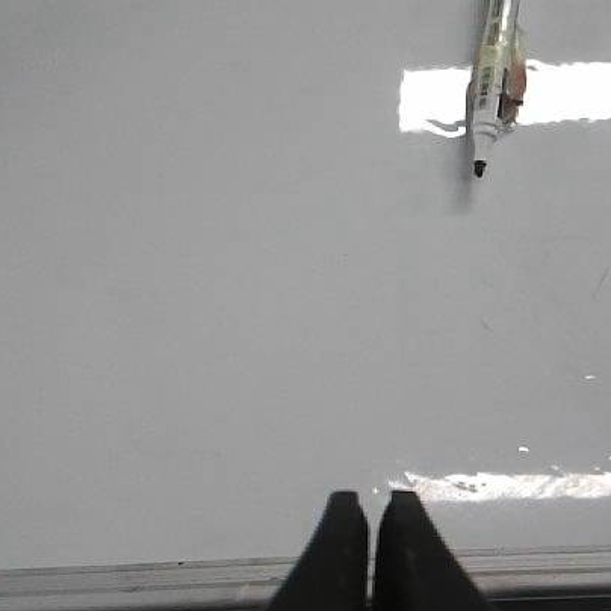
Does the marker at (495, 83) appear on the left or right relative to the tool tip?
Right, I think.
Is the marker at (495, 83) beyond where the jaws end up after a 20 in advance along their pointing direction?
No.
In the wrist camera's image, what's the vertical gap between the marker at (495, 83) and the gripper's pointing direction?
Jog 2.3 in up.
